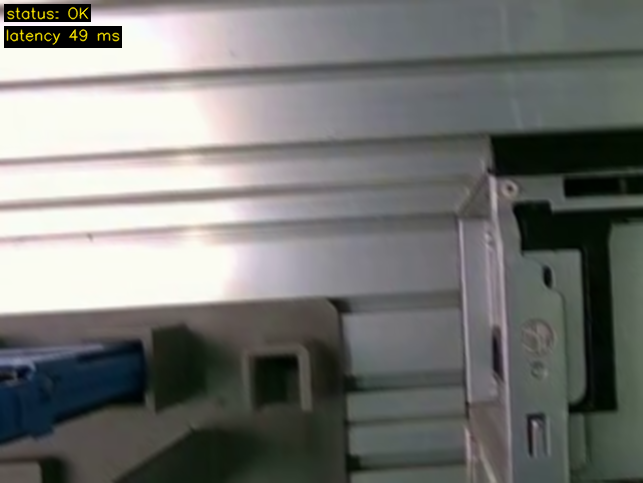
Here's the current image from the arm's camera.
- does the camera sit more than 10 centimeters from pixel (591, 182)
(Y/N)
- Y
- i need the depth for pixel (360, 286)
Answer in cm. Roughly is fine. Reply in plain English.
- Looks like 38 centimeters.
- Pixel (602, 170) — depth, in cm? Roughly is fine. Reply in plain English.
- 20 centimeters from the camera.
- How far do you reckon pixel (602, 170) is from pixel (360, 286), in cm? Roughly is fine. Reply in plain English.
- They're about 19 centimeters apart.
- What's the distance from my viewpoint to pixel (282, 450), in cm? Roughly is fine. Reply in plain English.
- That's 37 centimeters.
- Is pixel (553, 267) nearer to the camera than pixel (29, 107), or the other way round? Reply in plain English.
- Pixel (553, 267) is nearer the lens.
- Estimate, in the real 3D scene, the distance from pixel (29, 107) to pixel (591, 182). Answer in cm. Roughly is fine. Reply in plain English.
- I'd say 30 centimeters.
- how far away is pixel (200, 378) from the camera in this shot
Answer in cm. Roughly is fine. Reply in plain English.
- Estimated at 38 centimeters.
